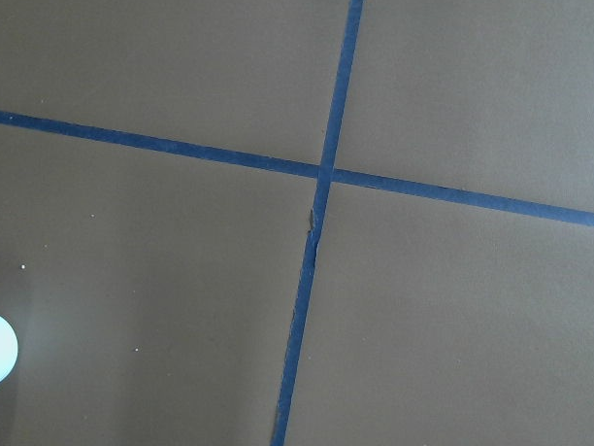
[INFO] lens-to-point at (x=137, y=283) distance (centimetres): 34.3
[INFO] lens-to-point at (x=520, y=381) distance (centimetres): 33.9
[INFO] camera depth of the point at (x=553, y=124) (centimetres): 33.9
[INFO] the point at (x=88, y=81) z-depth (centimetres): 34.5
[INFO] depth reading for the point at (x=123, y=324) (centimetres): 34.3
[INFO] distance from camera to the point at (x=176, y=404) (centimetres): 34.2
[INFO] the point at (x=577, y=351) camera distance (centimetres): 33.8
[INFO] range the point at (x=88, y=81) to the point at (x=520, y=381) (centimetres): 40.1
